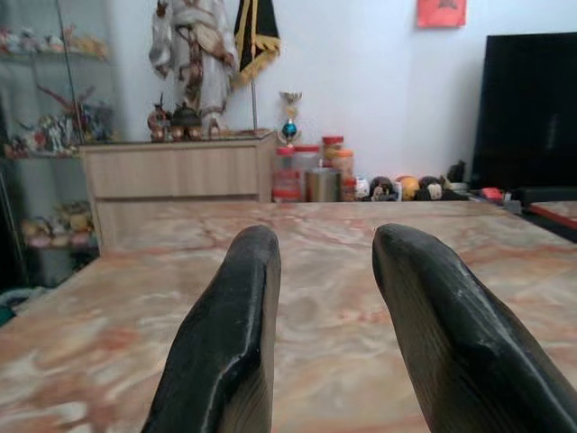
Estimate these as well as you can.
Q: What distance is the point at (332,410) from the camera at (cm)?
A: 30.2 centimeters
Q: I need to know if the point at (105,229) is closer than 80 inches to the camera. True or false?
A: True
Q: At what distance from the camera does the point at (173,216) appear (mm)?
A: 893 millimeters
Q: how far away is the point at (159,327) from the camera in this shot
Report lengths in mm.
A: 426 millimeters
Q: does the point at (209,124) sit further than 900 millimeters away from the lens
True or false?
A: True
